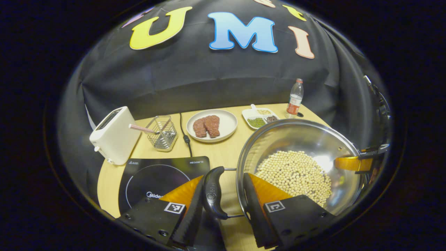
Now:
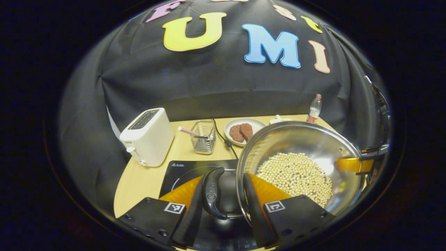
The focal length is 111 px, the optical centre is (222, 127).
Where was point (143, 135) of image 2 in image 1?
[103, 134]
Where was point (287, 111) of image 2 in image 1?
[263, 99]
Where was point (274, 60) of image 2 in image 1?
[244, 45]
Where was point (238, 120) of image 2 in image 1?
[204, 113]
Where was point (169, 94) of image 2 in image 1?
[134, 92]
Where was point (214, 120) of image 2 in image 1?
[181, 115]
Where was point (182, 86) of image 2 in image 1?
[147, 82]
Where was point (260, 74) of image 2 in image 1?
[228, 60]
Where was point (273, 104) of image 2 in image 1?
[246, 93]
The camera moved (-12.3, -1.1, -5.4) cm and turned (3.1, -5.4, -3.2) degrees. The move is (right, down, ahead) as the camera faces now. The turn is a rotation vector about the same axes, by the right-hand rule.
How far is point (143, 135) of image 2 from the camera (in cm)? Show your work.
Same point in image 1: (103, 134)
Lens distortion: too large to triangulate
Depth by eye ≈ 29.6 cm
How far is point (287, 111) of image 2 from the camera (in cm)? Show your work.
Same point in image 1: (263, 99)
Lens distortion: too large to triangulate
Depth by eye ≈ 68.2 cm
